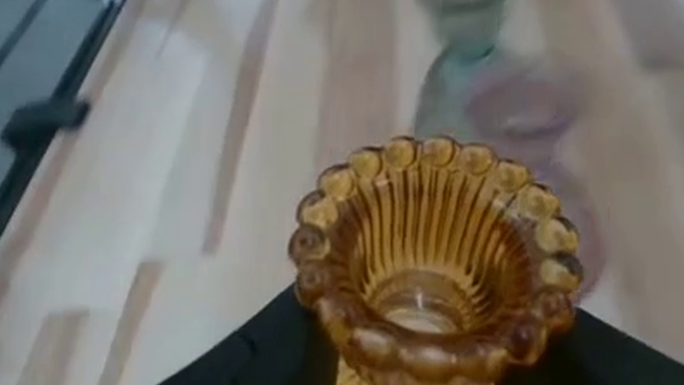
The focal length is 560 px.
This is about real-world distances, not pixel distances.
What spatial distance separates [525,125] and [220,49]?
0.223 metres

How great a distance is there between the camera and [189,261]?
0.285 metres

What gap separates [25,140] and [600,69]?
1.195 ft

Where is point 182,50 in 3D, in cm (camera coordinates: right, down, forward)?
(-11.5, -10.2, 41.0)

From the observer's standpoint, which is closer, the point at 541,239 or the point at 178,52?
the point at 541,239

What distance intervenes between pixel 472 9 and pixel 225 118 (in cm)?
18.2

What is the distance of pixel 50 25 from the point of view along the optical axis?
479 millimetres

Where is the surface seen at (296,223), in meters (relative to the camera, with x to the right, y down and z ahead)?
(-0.023, 0.016, 0.284)

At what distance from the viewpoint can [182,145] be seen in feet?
1.124

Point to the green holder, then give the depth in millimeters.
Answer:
(460,42), 231 millimeters

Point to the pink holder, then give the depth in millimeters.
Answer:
(529, 111), 292 millimeters

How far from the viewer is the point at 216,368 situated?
0.217ft

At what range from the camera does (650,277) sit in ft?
0.729

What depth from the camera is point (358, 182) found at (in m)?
0.093

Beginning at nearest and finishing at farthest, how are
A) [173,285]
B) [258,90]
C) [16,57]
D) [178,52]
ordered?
[173,285], [258,90], [178,52], [16,57]

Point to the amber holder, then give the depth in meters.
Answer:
(432, 292), 0.100 meters

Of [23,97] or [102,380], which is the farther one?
[23,97]

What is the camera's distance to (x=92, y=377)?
0.840ft

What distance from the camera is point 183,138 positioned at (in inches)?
13.65

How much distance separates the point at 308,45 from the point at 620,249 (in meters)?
0.235
